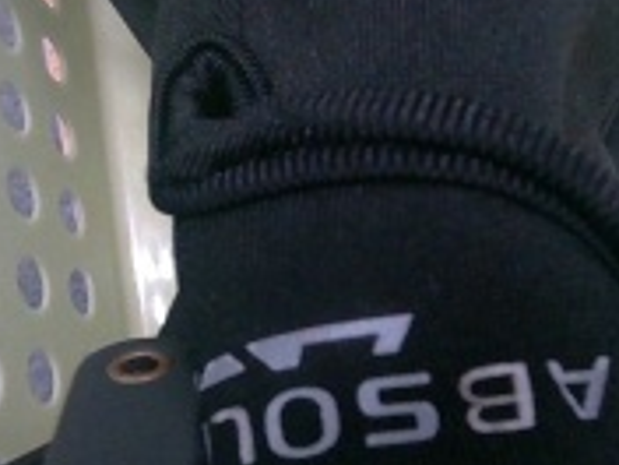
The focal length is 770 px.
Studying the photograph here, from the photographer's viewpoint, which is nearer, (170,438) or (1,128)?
(170,438)

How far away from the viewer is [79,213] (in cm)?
14.5

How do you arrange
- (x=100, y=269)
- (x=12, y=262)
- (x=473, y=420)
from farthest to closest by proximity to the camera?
1. (x=100, y=269)
2. (x=12, y=262)
3. (x=473, y=420)

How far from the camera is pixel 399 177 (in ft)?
0.216

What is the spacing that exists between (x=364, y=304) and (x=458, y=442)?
14 mm

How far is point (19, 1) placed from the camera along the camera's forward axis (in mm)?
141

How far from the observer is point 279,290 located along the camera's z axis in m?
0.067

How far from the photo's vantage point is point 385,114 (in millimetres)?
66

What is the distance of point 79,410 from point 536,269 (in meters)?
0.045

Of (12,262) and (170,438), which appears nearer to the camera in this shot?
(170,438)

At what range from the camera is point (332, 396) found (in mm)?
63

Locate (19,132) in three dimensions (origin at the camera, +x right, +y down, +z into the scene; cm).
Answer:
(-4.8, -1.6, 13.1)

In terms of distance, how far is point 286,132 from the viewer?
0.068m

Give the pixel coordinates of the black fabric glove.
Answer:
(413, 195)

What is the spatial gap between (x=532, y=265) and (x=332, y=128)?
0.069ft

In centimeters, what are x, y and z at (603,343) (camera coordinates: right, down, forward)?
(2.5, 1.0, 6.4)

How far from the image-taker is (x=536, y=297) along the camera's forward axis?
0.063 metres
